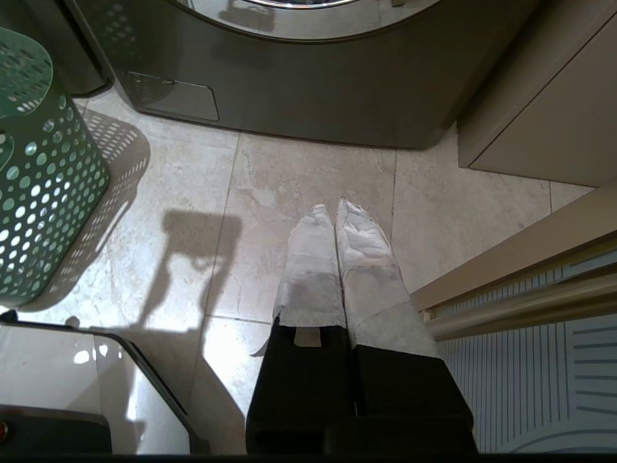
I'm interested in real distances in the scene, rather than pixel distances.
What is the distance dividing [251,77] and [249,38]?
9.0 cm

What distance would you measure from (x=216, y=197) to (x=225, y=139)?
0.421 ft

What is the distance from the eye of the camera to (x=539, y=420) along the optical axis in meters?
0.366

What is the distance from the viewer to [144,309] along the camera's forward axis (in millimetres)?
745

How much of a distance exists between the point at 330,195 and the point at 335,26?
350 millimetres

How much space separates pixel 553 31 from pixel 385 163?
0.369 m

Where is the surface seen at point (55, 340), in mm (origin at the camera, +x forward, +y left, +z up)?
(490, 305, -131)

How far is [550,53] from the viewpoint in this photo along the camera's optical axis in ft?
1.868

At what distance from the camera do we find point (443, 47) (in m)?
0.579

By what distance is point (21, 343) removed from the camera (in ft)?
1.594

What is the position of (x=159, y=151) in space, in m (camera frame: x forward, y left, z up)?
(0.840, 0.304, 0.163)

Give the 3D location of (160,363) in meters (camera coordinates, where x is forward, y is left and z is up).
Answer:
(0.720, 0.260, -0.232)

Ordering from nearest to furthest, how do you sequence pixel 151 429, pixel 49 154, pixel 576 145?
pixel 151 429
pixel 49 154
pixel 576 145

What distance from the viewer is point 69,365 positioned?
0.483m

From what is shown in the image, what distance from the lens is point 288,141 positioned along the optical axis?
0.863 metres

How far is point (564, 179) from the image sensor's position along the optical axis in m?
0.841

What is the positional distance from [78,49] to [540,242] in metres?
0.822

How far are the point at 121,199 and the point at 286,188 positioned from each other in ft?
1.061

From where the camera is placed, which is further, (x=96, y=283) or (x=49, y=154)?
(x=96, y=283)

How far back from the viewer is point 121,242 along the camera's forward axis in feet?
2.554

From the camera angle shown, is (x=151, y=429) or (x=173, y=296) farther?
(x=173, y=296)

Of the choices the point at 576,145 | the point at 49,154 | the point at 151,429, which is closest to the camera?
the point at 151,429
